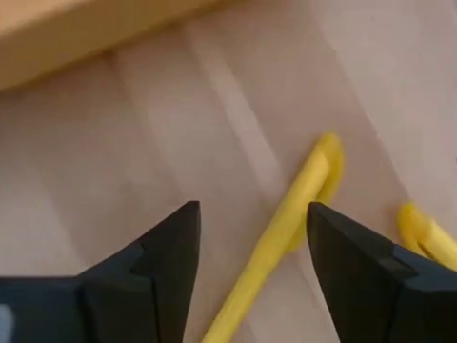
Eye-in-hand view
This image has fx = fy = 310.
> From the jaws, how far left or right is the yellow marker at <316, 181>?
Roughly 1.2 inches right for the yellow marker at <316, 181>.
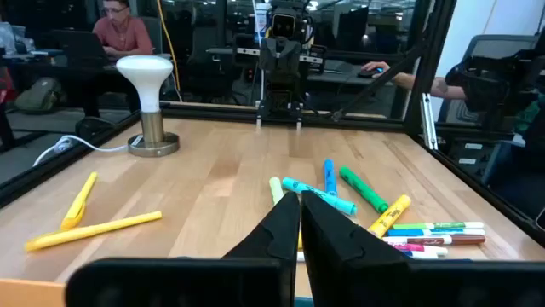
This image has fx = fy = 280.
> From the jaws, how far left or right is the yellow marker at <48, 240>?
Roughly 10.4 inches left for the yellow marker at <48, 240>.
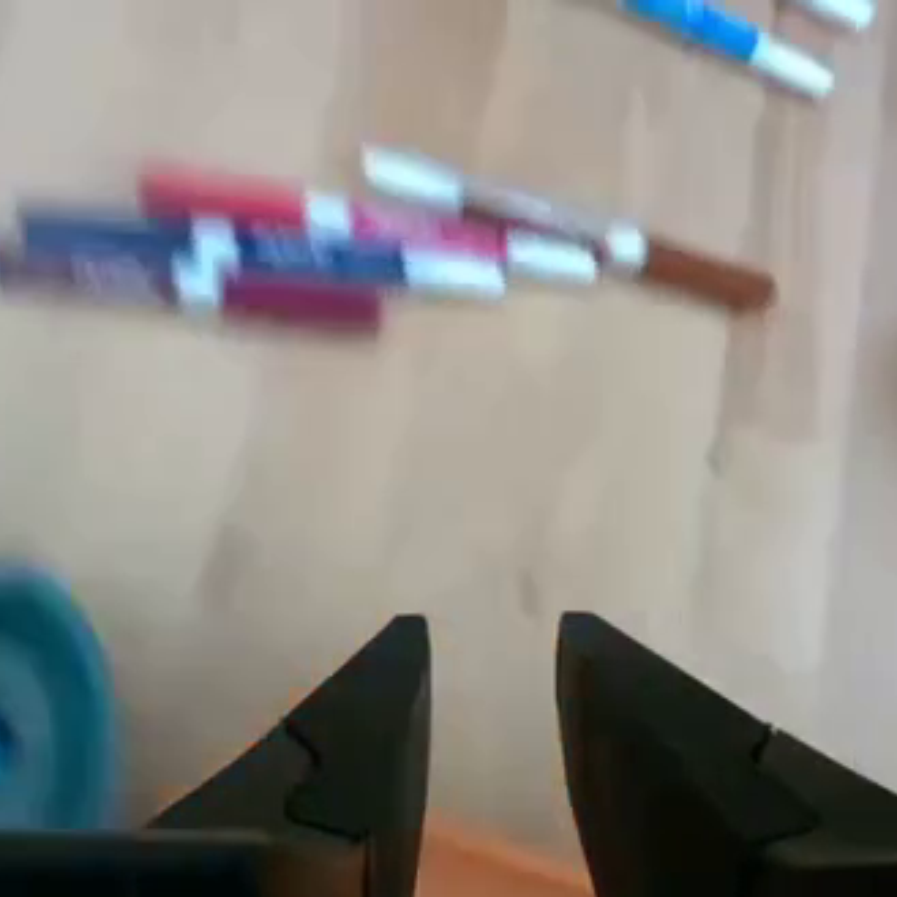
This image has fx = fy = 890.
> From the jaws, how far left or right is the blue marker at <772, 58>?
Roughly 4.8 inches right for the blue marker at <772, 58>.
